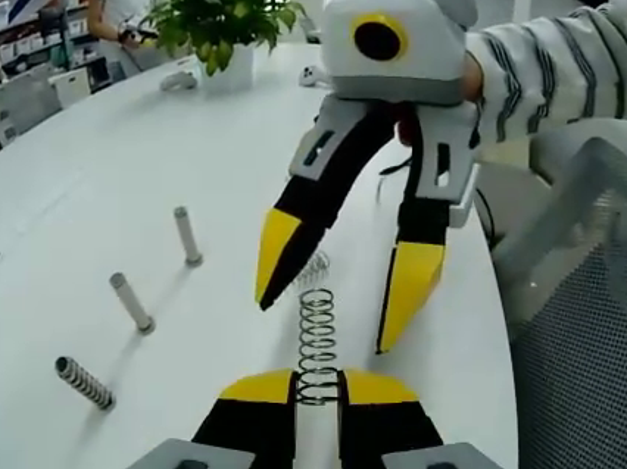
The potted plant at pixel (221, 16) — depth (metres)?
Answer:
~0.552 metres
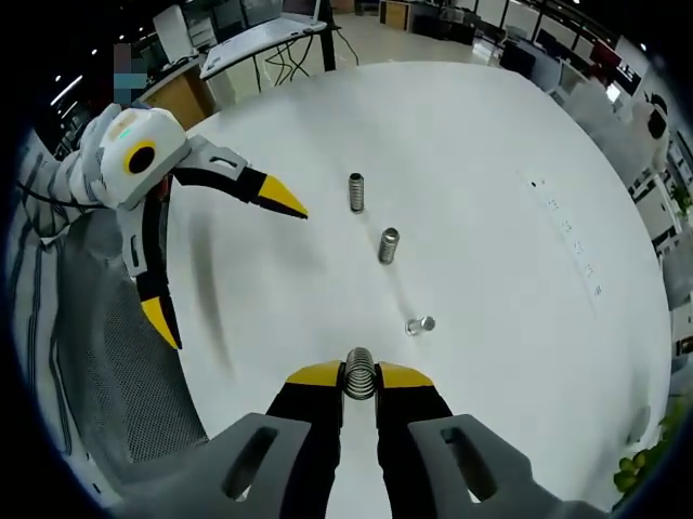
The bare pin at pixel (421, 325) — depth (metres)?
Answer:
~0.167 metres
